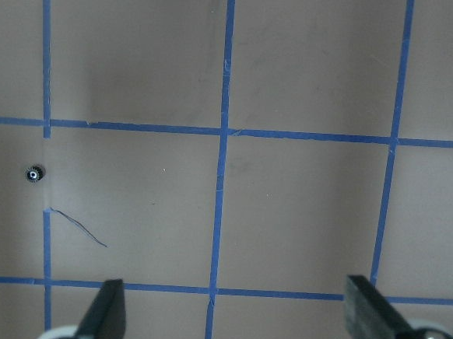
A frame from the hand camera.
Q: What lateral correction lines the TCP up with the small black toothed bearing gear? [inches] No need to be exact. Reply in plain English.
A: The TCP must translate sideways to align with the small black toothed bearing gear, by 10 in to the left.
